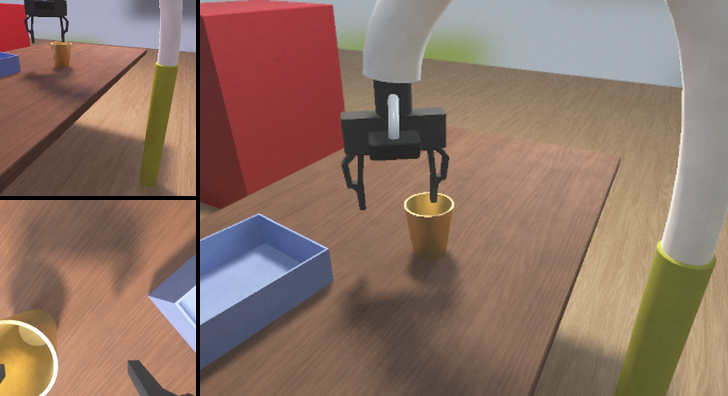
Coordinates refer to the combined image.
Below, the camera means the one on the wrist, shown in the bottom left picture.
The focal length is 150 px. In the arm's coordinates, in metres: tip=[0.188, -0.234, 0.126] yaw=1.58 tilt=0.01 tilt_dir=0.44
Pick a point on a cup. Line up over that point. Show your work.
Cup: at (16, 353)
Where the gripper would land: (70, 328)
Offset right in the picture ~ -0.067 m
Offset up in the picture ~ -0.019 m
Picture right, in the arm's axes = (cos(yaw), sin(yaw)) = (cos(1.58), sin(1.58)) = (-0.009, 1.000)
Picture up, in the arm's axes = (-sin(yaw), cos(yaw)) = (-1.000, -0.009)
Move = offset right * picture right + offset up * picture up = -0.067 * (-0.009, 1.000) + (-0.019) * (-1.000, -0.009) = (0.020, -0.067) m
Target = tip + move = (0.188, -0.234) + (0.020, -0.067) = (0.208, -0.301) m
Length of the move = sqrt(0.020**2 + (-0.067)**2) = 0.070 m
Lined up before the move (within 0.02 m)? 0.070 >= 0.02, so no
